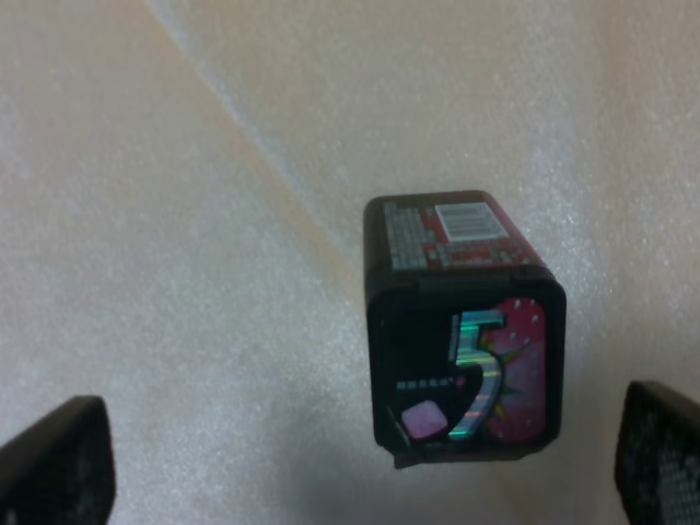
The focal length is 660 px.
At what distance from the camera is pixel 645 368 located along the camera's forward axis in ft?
0.762

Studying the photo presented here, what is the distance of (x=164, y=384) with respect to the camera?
0.235 metres

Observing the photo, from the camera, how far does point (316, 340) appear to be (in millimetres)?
228

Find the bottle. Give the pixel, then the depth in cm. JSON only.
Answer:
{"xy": [466, 328], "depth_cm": 13.8}

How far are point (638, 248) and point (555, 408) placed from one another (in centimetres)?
9.4

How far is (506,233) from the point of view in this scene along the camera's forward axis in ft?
0.533

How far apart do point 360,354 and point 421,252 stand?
85 millimetres

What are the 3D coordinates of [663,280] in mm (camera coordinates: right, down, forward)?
(102, 6, 221)

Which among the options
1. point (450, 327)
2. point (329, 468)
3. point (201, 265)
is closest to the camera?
point (450, 327)

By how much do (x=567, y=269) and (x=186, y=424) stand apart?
0.143 metres

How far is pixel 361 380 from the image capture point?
0.767ft

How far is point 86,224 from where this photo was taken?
216 millimetres

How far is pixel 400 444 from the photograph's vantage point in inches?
5.83

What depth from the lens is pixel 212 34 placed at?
0.639 ft

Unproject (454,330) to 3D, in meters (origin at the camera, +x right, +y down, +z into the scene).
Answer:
(0.021, 0.014, 0.138)

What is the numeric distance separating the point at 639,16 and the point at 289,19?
3.93 inches

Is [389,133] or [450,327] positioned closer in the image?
[450,327]

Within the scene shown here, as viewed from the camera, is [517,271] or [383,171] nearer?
[517,271]
